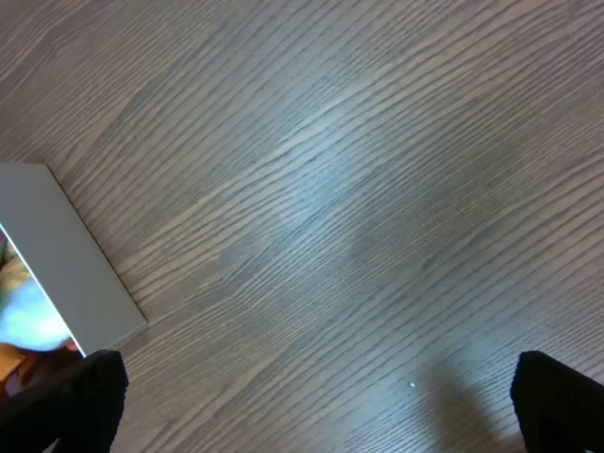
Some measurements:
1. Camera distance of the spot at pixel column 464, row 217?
354mm
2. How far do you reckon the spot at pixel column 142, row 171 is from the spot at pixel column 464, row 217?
304mm
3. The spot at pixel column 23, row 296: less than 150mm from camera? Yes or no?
No
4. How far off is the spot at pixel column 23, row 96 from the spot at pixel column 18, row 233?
165mm
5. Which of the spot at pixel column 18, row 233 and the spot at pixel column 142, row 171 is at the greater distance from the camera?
The spot at pixel column 142, row 171
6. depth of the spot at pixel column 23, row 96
411mm
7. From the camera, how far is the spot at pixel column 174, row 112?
387mm
